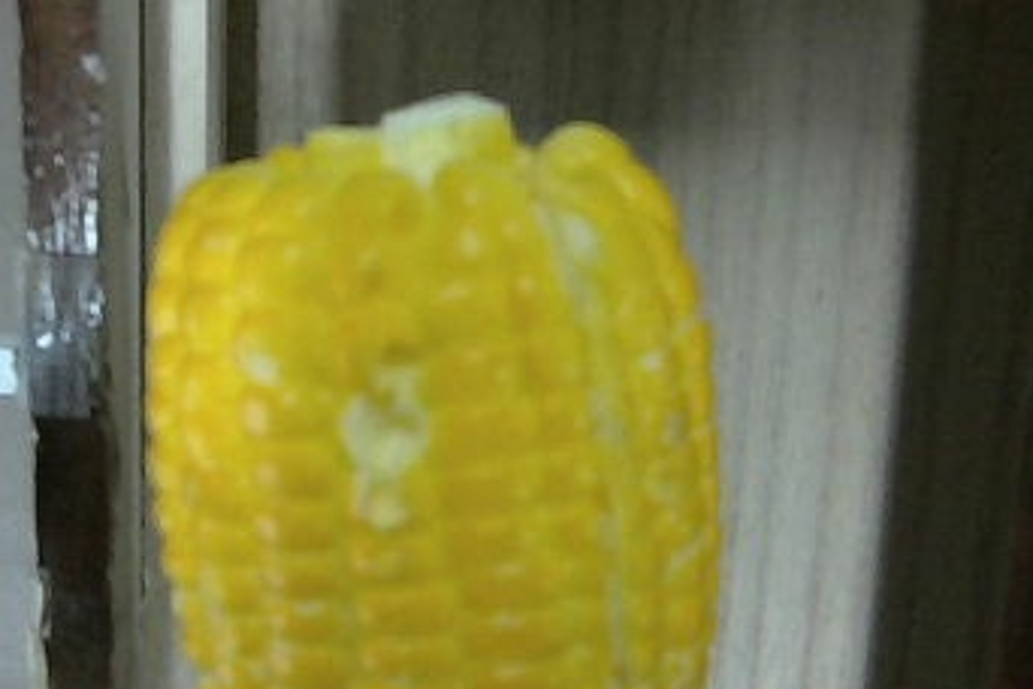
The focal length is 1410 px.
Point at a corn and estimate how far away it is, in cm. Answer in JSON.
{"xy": [430, 409], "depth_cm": 11.1}
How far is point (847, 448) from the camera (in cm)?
25.6
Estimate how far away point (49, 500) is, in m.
0.19
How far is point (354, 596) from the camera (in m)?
0.11
